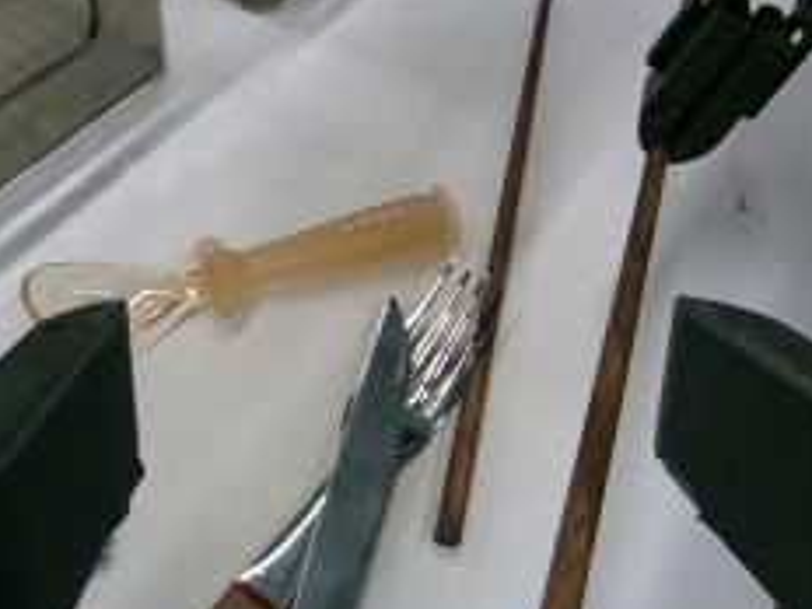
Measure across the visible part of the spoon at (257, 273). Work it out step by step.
Actual span: about 12.8 cm
Endpoints: (32, 318), (455, 234)
Span in pixels = sqrt((455 - 32)^2 + (318 - 234)^2) = 431 px
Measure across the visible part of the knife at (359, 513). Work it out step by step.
Actual span: about 1.4 cm
Endpoints: (326, 504), (380, 519)
Span in pixels = sqrt((380 - 326)^2 + (519 - 504)^2) = 56 px
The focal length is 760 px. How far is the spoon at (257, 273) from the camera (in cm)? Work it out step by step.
Depth = focal length * actual span / span in pixels = 760 * 12.8 / 431 = 22.6 cm
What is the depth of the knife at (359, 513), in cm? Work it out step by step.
Depth = focal length * actual span / span in pixels = 760 * 1.4 / 56 = 19.0 cm
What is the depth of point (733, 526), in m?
0.086
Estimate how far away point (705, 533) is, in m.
0.198
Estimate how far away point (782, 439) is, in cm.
7.8
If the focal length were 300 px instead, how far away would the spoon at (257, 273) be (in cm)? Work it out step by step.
Depth = focal length * actual span / span in pixels = 300 * 12.8 / 431 = 8.9 cm
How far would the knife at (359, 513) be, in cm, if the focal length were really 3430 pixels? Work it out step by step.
Depth = focal length * actual span / span in pixels = 3430 * 1.4 / 56 = 85.8 cm
